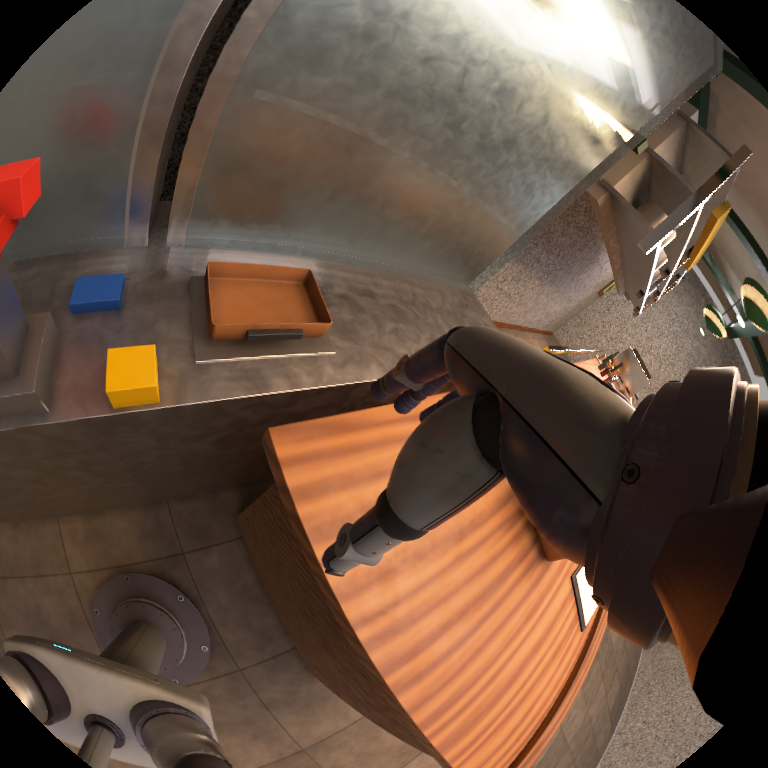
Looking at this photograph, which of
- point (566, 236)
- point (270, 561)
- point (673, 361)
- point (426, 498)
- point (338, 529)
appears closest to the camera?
point (426, 498)

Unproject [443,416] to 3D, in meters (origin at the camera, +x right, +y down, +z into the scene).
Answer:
(0.018, 0.010, 0.086)

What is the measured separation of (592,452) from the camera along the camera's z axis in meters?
0.047

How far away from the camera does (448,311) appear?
114.6 centimetres

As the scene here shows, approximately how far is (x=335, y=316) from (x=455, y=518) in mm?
563

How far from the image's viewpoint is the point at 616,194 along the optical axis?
0.960 metres

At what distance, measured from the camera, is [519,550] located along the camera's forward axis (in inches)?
21.49

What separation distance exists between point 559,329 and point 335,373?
7.603 metres

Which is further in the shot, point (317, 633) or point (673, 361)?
point (673, 361)

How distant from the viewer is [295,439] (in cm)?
40.9

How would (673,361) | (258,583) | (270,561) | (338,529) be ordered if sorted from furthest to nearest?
(673,361) → (258,583) → (270,561) → (338,529)

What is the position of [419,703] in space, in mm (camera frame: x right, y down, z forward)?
(56, 503, 254)

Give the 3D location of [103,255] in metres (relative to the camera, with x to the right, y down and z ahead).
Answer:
(-0.662, -0.303, 0.407)

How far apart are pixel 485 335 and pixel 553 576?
817 millimetres

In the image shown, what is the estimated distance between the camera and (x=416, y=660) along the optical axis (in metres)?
0.303

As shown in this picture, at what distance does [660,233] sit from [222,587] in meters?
2.662

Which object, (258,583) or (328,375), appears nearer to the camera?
(328,375)

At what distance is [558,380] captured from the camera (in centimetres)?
6.5

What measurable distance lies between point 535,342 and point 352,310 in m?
5.227

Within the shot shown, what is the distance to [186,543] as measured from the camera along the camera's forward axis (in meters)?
0.926

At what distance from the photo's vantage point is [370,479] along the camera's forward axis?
44.5 cm

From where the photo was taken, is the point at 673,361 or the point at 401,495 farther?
the point at 673,361

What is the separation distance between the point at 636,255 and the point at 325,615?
260.6cm
